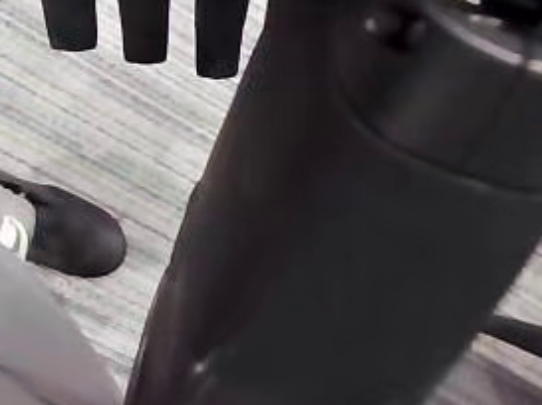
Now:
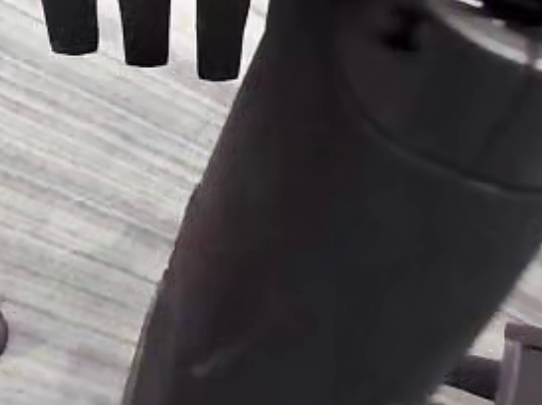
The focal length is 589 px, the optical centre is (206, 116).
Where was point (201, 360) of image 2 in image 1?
on the gripper
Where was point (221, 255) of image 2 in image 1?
on the gripper
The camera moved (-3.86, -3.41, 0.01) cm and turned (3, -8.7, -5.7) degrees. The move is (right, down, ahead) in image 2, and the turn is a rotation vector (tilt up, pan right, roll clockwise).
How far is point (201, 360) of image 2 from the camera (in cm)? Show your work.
Same point in image 1: it moves with the camera, so can't triangulate
Depth ≈ 9.7 cm
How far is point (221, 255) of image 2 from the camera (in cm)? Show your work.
Same point in image 1: it moves with the camera, so can't triangulate
Depth ≈ 10.0 cm
